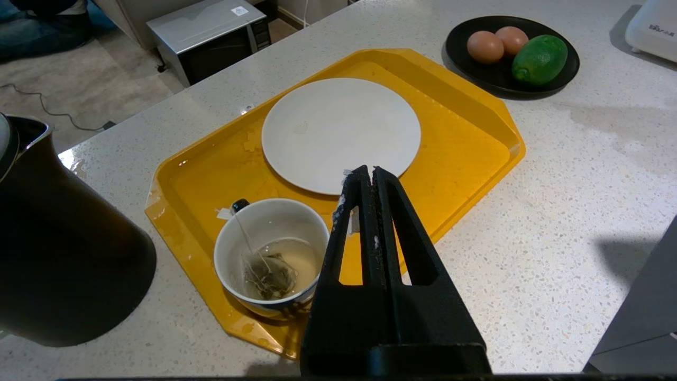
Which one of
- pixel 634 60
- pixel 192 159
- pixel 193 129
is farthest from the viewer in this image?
pixel 634 60

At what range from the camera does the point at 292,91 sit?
0.49m

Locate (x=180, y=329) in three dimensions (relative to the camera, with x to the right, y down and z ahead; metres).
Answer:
(-0.155, 0.130, 0.333)

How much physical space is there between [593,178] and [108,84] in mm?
2151

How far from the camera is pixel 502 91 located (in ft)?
1.70

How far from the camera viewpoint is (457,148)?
1.500 ft

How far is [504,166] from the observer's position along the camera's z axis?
17.03 inches

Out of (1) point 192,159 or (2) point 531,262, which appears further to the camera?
(1) point 192,159

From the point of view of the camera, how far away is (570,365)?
31.2 centimetres

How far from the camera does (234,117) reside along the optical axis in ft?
1.62

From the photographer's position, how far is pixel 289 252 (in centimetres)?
33.9

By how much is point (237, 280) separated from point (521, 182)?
0.35m

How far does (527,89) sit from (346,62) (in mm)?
273

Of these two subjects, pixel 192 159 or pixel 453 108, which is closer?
pixel 192 159

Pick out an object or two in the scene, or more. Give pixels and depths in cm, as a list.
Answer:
- black kettle (58, 249): 26.2 cm
- mug (272, 254): 33.6 cm

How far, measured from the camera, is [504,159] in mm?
446

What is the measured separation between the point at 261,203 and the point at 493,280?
249 mm

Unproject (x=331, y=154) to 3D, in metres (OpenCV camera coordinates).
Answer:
(-0.011, -0.052, 0.442)
